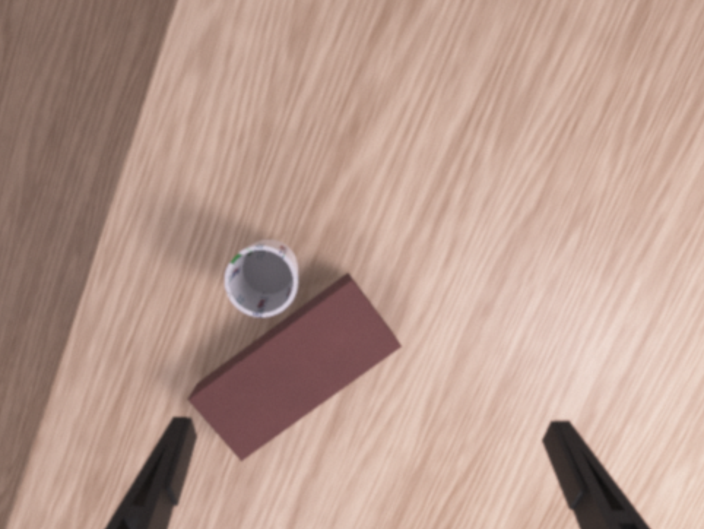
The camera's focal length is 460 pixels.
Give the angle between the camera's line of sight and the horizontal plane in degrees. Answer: 80
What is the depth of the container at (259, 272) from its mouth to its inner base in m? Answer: 0.049
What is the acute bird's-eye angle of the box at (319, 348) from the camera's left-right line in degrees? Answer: 36
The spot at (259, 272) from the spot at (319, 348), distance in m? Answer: 0.067
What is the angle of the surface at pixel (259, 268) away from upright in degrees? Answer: 90
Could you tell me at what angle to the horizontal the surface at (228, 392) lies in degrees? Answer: 0
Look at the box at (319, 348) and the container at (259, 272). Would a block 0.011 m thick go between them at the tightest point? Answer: Yes.
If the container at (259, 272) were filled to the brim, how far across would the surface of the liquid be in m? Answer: 0.038
